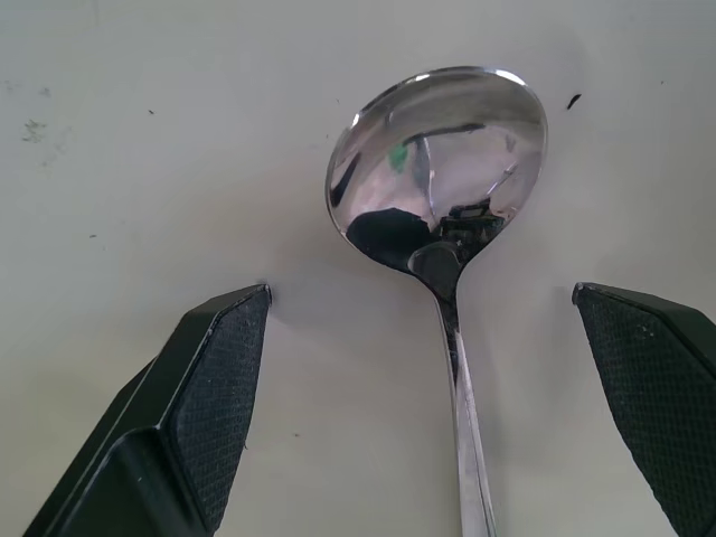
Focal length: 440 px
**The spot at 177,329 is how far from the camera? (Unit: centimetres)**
~7.4 centimetres

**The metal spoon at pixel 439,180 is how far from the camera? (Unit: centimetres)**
~9.0 centimetres

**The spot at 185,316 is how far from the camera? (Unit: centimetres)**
~7.7 centimetres

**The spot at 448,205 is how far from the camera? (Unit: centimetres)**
~9.3 centimetres

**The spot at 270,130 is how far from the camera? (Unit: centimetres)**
~9.3 centimetres

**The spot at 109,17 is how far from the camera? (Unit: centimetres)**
~8.5 centimetres

